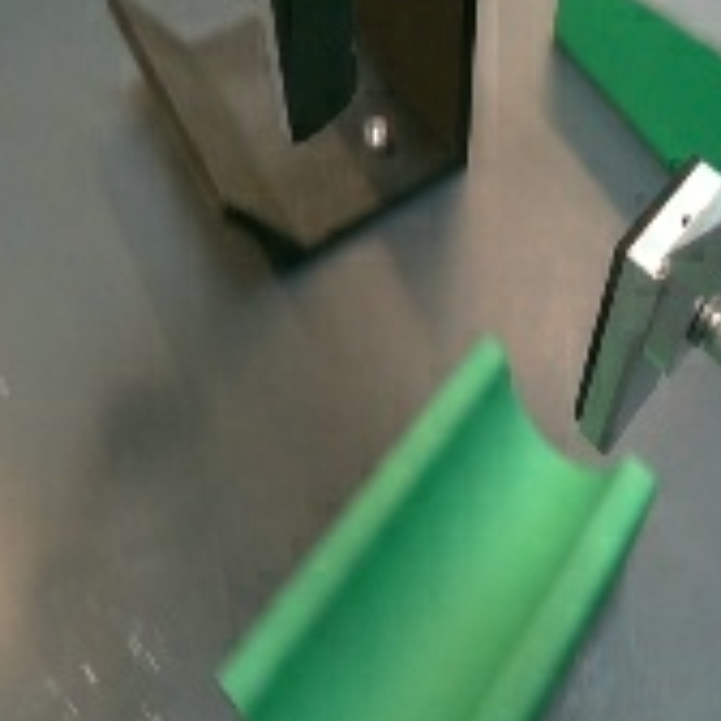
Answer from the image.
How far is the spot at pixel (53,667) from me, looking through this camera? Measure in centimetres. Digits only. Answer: 19.4
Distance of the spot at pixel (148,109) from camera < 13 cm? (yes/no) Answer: No
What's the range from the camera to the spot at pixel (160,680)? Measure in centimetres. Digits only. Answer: 19.0
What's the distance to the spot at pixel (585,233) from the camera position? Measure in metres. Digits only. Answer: 0.259
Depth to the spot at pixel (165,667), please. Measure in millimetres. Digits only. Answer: 192
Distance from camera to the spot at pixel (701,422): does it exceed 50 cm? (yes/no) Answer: No
